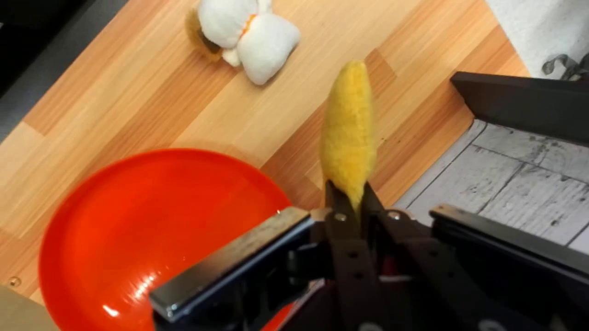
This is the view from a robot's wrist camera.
(1) Which is nearer to the camera, would you say: pixel (572, 109) or pixel (158, 143)? Reply in plain English.
Solution: Looks like pixel (572, 109).
(2) Give me the depth of pixel (35, 134). [inches] Reply in plain English.
Solution: Somewhere near 8.9 inches.
(3) Is pixel (54, 129) out past 7 inches from the camera?
Solution: yes
(4) Distance of pixel (159, 53) from the lens (inches)? Reply in plain English.
Solution: The camera is 9.0 inches from pixel (159, 53).
(5) How far from pixel (455, 88) is pixel (159, 53) (inches)? Reply in plain English.
Solution: Close to 8.9 inches.
(6) What is the distance between the camera and pixel (455, 88) (inches)? Reply in plain English.
Solution: Pixel (455, 88) sits about 10.8 inches away.
(7) Let me know the depth of pixel (410, 185). [inches] Reply in plain English.
Solution: The depth is 11.7 inches.
